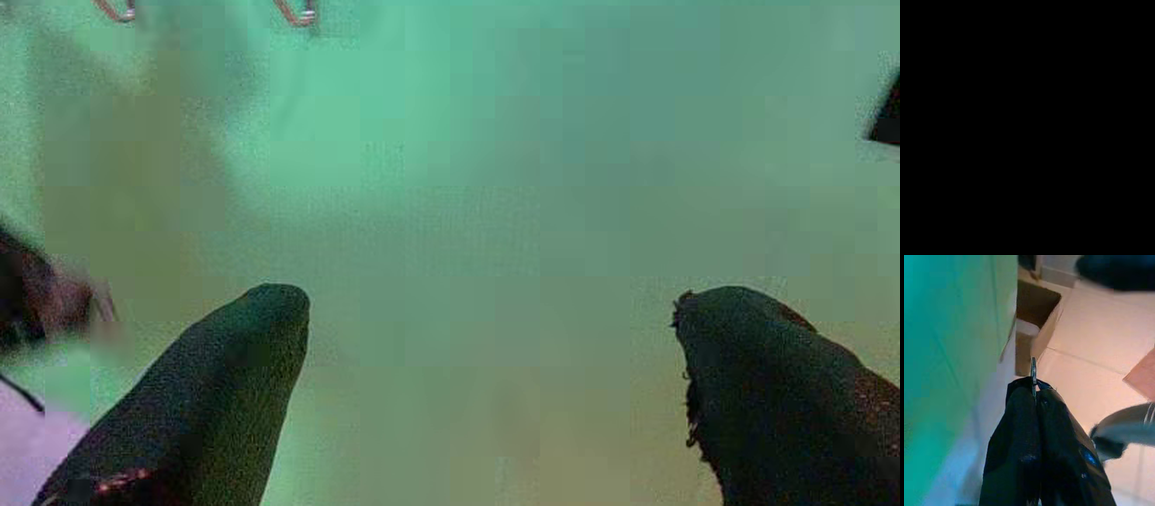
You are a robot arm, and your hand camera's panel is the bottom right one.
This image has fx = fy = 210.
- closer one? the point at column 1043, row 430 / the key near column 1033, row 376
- the point at column 1043, row 430
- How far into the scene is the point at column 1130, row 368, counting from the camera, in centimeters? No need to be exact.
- 103 cm
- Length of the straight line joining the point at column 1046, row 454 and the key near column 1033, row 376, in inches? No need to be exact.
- 2 in
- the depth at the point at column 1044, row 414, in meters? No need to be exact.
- 0.07 m
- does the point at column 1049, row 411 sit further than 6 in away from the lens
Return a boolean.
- false
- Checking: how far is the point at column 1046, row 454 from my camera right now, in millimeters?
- 63 mm
